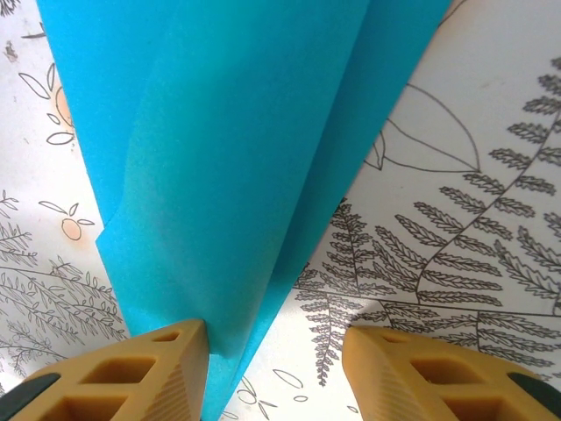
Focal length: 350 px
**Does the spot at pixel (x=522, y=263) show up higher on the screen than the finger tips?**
Yes.

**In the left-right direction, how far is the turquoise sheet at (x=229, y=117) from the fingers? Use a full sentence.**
In the left-right direction, the turquoise sheet at (x=229, y=117) is displaced from the claw by 1.1 centimetres left.

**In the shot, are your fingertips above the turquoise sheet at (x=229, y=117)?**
No.

